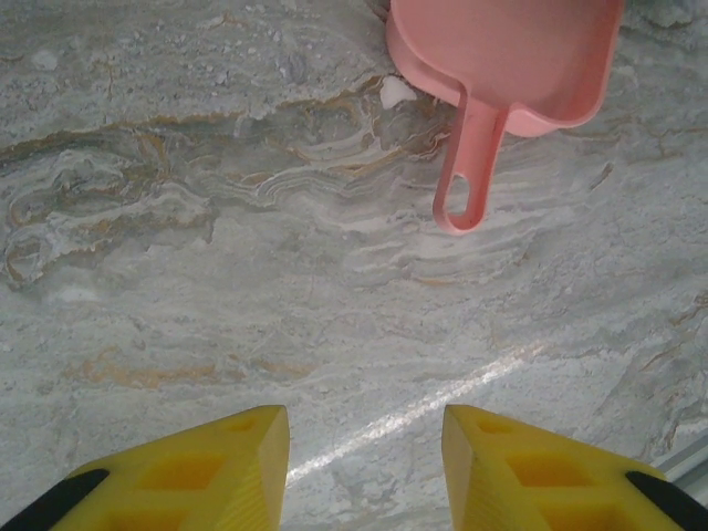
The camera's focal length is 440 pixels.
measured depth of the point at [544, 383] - 27.5 cm
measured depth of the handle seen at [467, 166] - 22.8 cm
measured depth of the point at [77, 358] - 21.5 cm
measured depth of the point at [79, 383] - 21.5 cm
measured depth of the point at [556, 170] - 27.6 cm
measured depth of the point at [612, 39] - 26.1 cm
